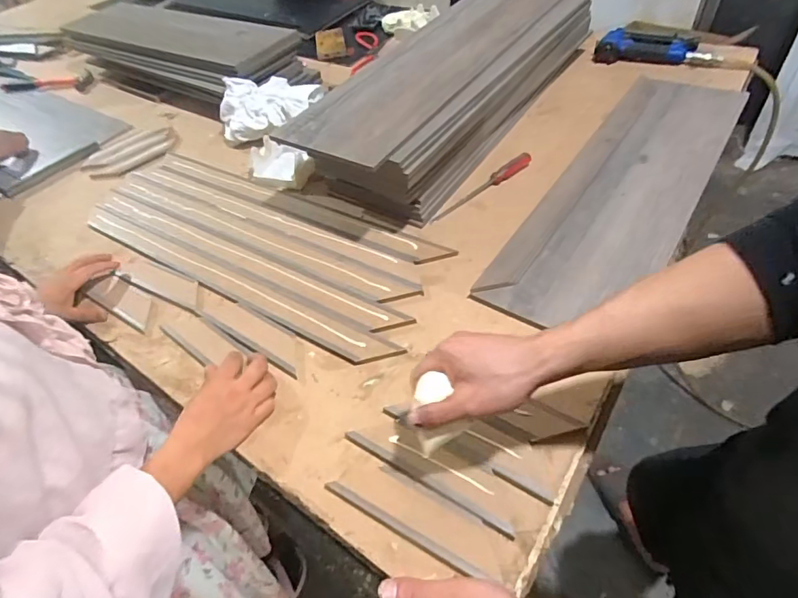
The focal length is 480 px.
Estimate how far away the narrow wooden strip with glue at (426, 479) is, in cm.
48.0
